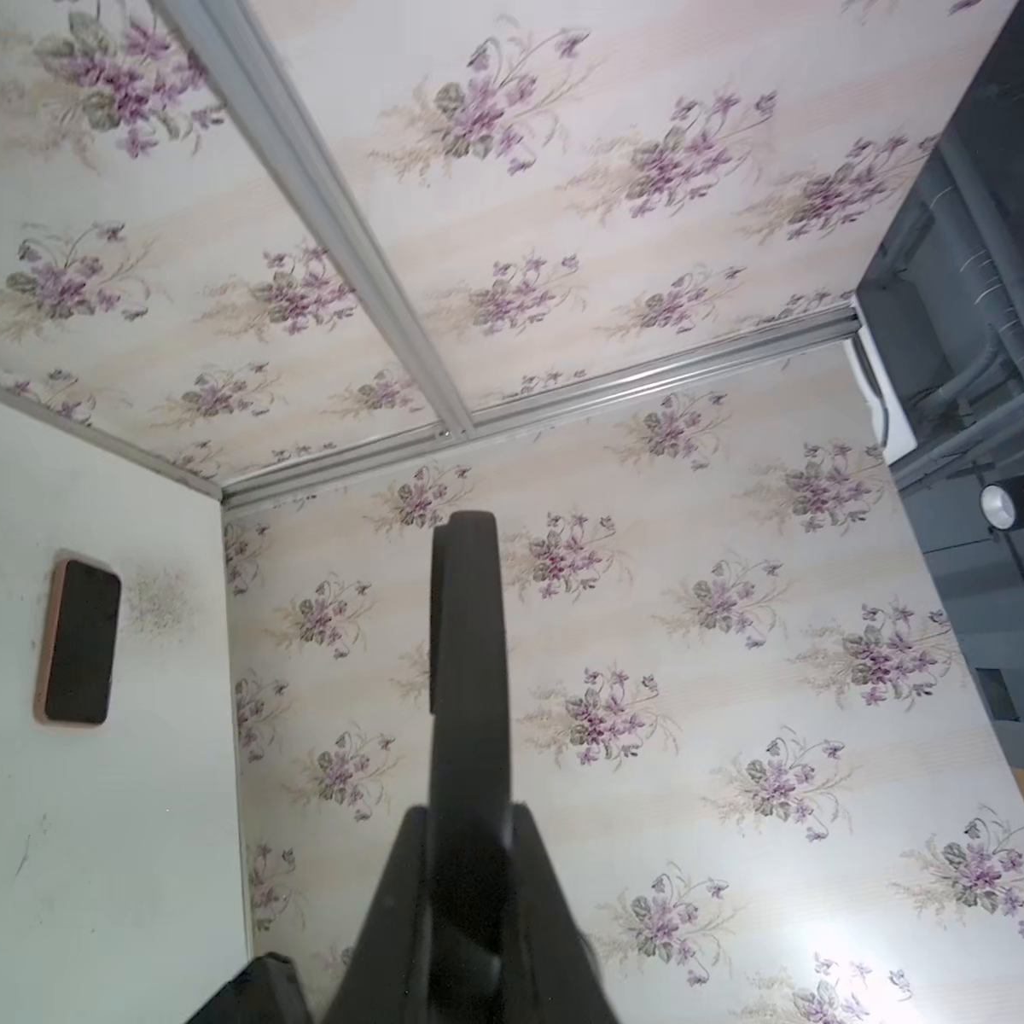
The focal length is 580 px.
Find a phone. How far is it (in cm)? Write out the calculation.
Location: (84, 606)
Edges: (45, 639), (115, 647)
Size in the image = sqrt((115 - 45)^2 + (647 - 639)^2) = 70 px
Real size: about 6.6 cm
Depth = focal length * real size / size in the image = 580 * 6.6 / 70 = 54.7 cm
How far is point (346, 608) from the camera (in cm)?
88.4
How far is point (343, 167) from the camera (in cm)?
47.7
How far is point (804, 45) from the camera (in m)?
0.464
